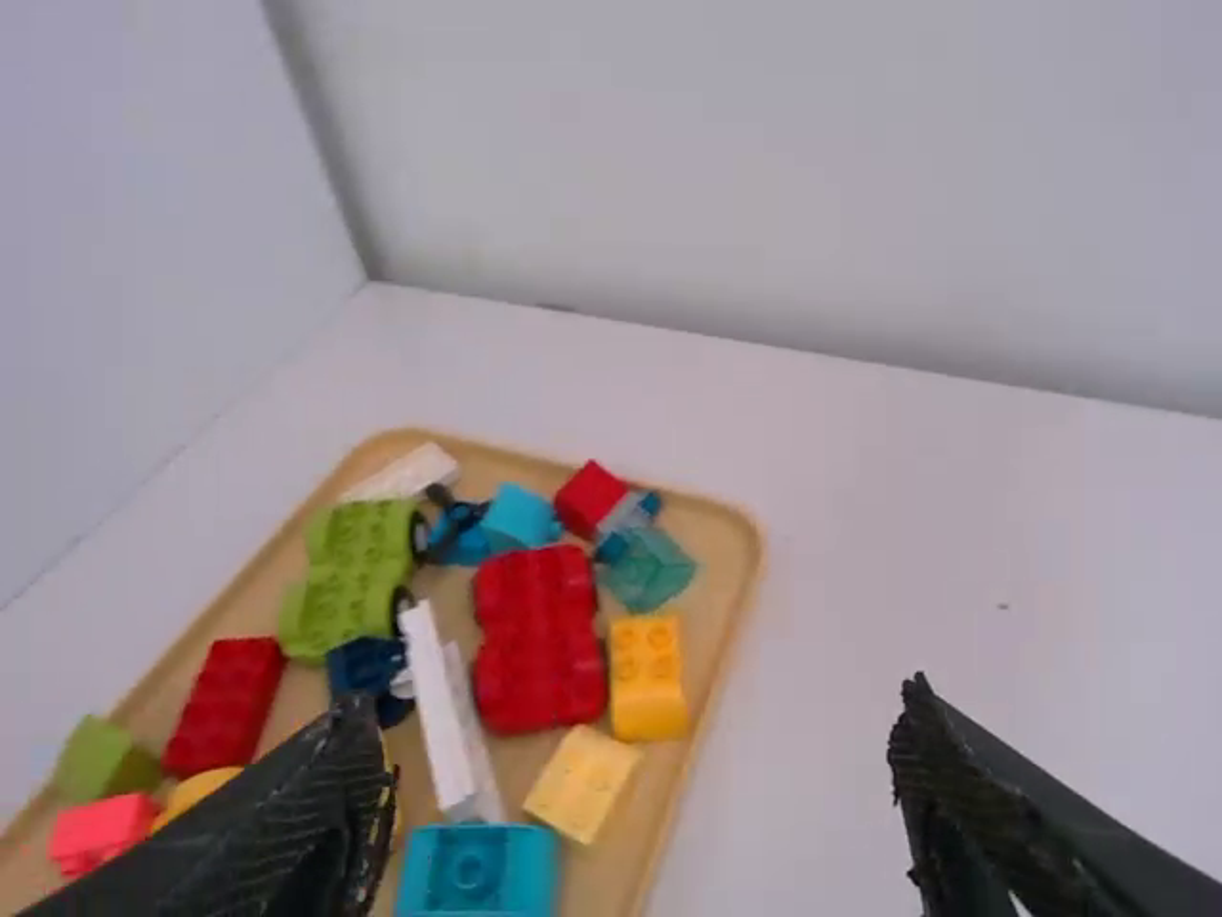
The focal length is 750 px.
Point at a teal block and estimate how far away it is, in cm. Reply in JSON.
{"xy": [478, 874], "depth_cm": 28.1}
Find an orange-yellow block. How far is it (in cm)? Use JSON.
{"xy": [650, 673], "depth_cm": 33.9}
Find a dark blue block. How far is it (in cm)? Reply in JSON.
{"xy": [363, 673], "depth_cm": 33.4}
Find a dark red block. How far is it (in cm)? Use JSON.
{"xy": [226, 705], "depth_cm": 34.0}
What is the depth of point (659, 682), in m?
0.33
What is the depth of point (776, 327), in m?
0.55
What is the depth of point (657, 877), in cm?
29.8
